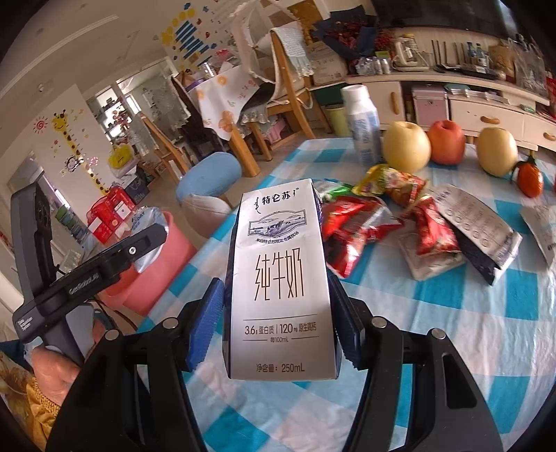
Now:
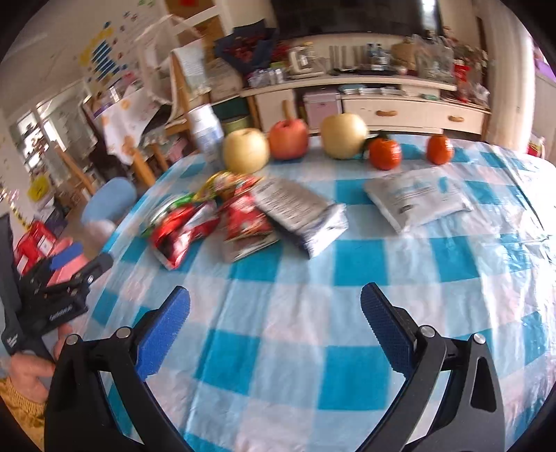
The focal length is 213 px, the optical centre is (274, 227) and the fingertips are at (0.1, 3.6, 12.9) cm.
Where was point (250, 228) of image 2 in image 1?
[444, 243]
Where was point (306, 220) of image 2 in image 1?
[495, 245]
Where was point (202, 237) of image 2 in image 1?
[374, 243]
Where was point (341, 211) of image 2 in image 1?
[519, 240]
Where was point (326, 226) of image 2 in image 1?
[511, 255]
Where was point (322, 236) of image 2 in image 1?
[504, 265]
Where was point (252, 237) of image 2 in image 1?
[442, 253]
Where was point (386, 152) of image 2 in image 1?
[533, 179]
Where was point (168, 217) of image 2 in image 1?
[334, 211]
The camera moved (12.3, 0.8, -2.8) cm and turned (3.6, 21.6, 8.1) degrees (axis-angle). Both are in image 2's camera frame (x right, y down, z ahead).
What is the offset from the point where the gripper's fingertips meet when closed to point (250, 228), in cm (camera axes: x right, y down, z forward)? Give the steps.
Same point in image 1: (444, 243)
Lens distortion: too large to triangulate
Depth ≈ 23.5 cm
Right of the camera = (x − centre x) × depth / focal length = (250 − 274) × 23.5 / 213 = -2.6 cm
Down from the camera = (y − centre y) × depth / focal length = (228 − 227) × 23.5 / 213 = 0.1 cm
Offset = (right, down, depth) − fingertips = (-2.6, 0.1, 23.5) − (0.1, 3.6, 12.9) = (-2.7, -3.5, 10.6) cm
Is that point where the fingertips would close? no
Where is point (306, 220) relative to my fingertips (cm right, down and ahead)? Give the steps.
Same point in image 1: (495, 245)
Lens distortion: too large to triangulate
Depth ≈ 21.9 cm
Right of the camera = (x − centre x) × depth / focal length = (306 − 274) × 21.9 / 213 = 3.3 cm
Down from the camera = (y − centre y) × depth / focal length = (220 − 227) × 21.9 / 213 = -0.7 cm
Offset = (right, down, depth) − fingertips = (3.3, -0.7, 21.9) − (0.1, 3.6, 12.9) = (3.2, -4.3, 9.0) cm
Is that point where the fingertips would close? no
